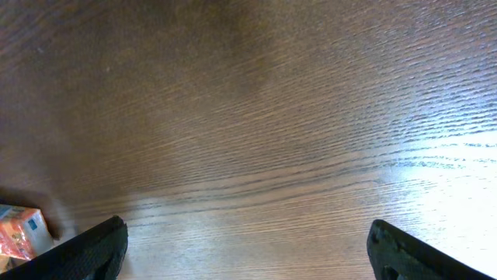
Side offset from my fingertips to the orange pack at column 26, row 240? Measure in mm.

Left by 228 mm.

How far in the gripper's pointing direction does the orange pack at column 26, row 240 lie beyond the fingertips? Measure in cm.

About 11.8 cm.

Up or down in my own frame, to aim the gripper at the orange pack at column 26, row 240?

Down.

